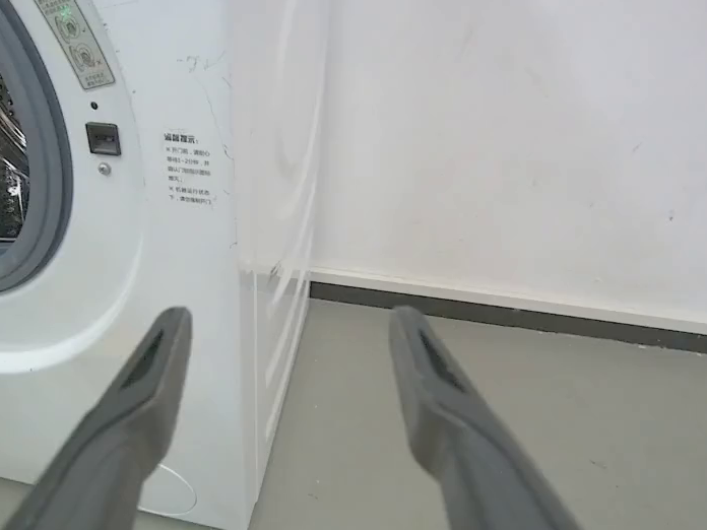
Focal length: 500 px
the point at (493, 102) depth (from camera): 31.0 inches
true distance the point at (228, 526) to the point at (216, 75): 19.5 inches
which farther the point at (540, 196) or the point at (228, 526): the point at (540, 196)
